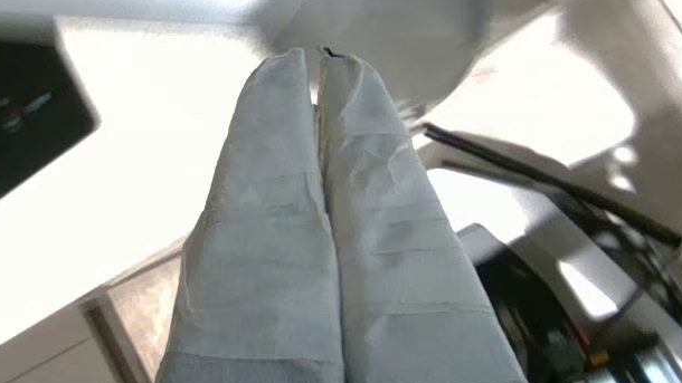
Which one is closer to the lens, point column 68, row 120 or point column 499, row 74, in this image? point column 499, row 74
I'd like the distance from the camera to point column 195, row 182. 47.7 cm
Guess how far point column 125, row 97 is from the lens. 48.1 cm
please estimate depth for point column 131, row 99 47.8 cm
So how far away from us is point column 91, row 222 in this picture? 51.5 cm
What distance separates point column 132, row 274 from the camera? 51.7 cm
